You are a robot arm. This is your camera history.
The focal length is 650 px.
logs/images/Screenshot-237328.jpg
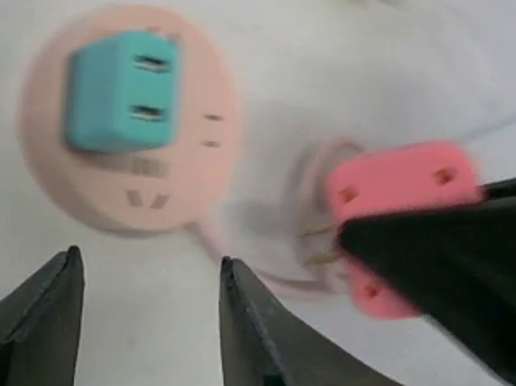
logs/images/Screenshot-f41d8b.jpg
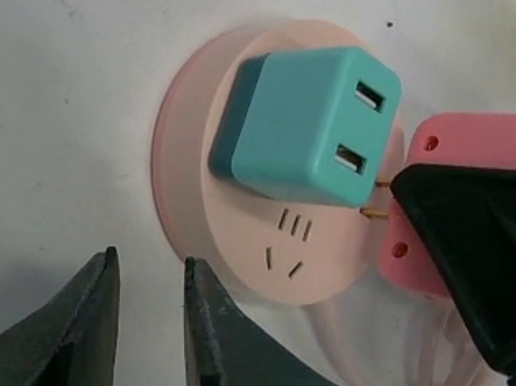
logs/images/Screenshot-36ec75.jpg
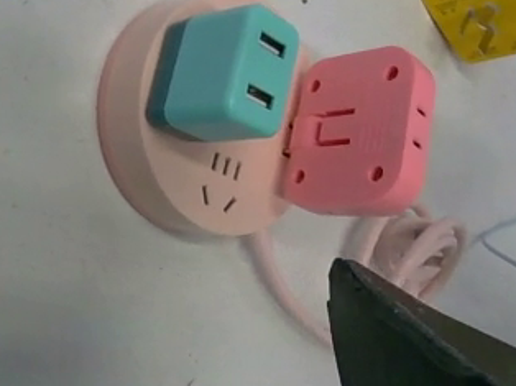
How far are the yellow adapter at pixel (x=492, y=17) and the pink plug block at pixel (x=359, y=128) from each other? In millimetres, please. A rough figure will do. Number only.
184
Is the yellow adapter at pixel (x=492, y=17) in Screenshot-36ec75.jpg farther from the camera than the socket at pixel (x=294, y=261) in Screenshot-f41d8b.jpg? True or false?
True.
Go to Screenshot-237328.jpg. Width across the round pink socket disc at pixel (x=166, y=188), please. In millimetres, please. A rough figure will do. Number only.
105
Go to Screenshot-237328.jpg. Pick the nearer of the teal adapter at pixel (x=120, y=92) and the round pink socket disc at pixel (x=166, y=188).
teal adapter
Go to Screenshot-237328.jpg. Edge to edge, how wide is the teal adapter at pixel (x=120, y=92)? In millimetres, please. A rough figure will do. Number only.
43
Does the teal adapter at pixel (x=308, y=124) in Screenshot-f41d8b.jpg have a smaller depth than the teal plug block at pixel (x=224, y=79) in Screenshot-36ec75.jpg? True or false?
True.
